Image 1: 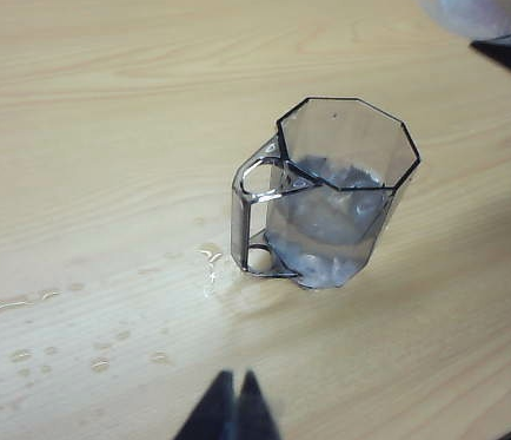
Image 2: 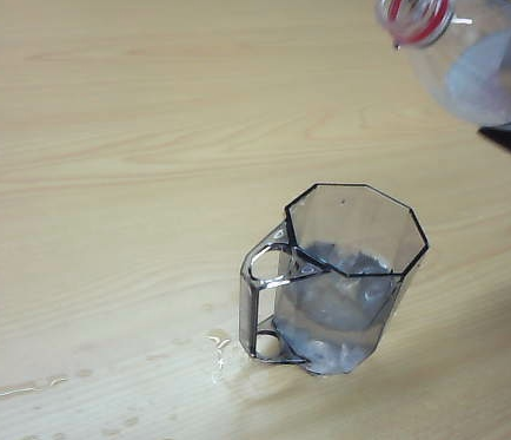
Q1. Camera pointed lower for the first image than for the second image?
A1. Yes.

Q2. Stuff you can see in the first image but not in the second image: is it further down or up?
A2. Down.

